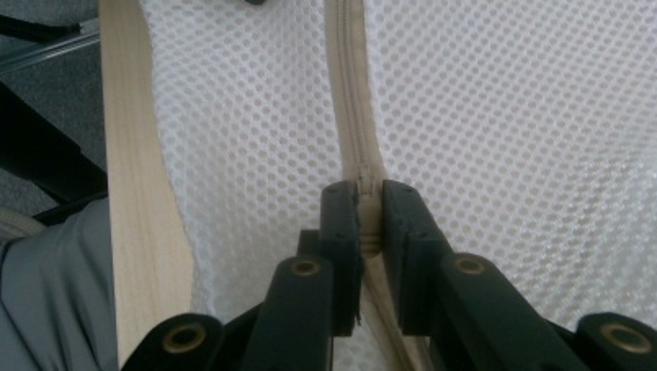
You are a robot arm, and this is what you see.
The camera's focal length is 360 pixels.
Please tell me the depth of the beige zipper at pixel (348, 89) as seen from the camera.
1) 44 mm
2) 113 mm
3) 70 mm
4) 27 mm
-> 2
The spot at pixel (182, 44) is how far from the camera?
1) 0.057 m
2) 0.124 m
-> 2
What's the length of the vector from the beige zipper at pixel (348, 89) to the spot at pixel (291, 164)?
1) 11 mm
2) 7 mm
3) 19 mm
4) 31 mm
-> 4
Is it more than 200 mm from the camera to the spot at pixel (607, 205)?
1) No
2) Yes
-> 1
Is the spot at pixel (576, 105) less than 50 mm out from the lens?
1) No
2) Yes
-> 1
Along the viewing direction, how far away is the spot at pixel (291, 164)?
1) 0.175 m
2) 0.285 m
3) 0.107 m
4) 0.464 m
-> 3
